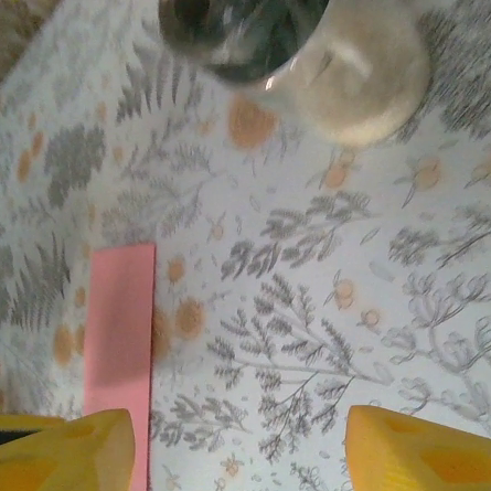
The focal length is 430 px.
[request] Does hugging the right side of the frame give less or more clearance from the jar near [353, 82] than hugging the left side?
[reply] Less
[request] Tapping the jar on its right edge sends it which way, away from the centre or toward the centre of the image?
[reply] Toward the centre
